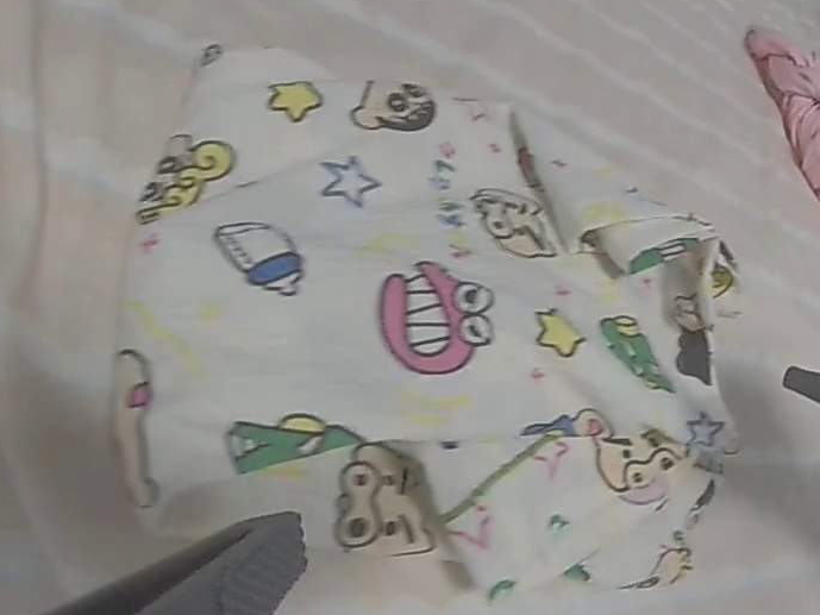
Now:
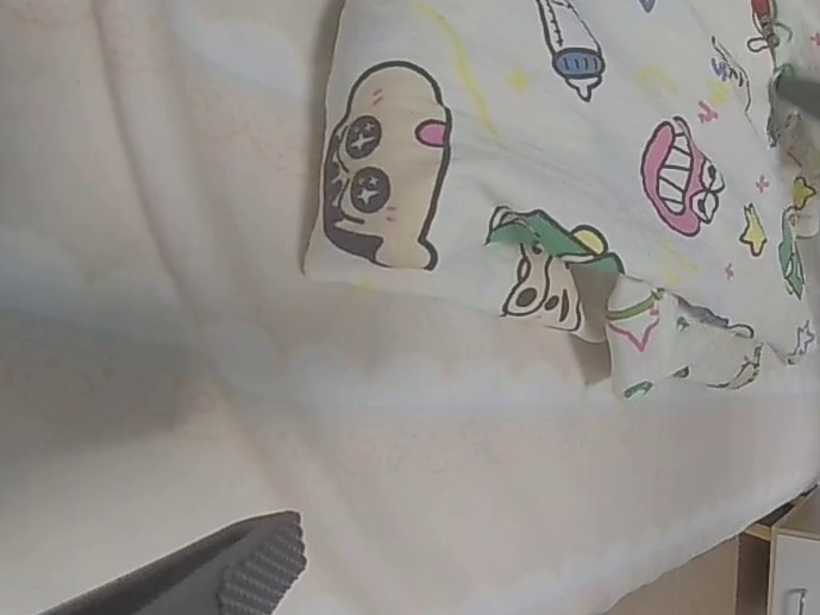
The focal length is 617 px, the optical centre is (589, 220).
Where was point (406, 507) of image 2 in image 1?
out of view
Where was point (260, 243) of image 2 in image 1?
[111, 512]
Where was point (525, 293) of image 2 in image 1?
[354, 523]
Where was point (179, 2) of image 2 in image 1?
[42, 343]
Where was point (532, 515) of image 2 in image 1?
out of view
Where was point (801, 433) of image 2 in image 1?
out of view
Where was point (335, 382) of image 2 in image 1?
out of view
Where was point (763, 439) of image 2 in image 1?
out of view
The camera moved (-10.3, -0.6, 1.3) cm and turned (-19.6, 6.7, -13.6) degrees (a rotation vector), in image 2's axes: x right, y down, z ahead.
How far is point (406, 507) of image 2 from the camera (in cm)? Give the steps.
Same point in image 1: out of view, so can't triangulate
Estimated depth ~ 16.6 cm
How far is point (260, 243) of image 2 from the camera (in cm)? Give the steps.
Same point in image 1: (111, 512)
Lens distortion: too large to triangulate
Estimated depth ~ 13.9 cm
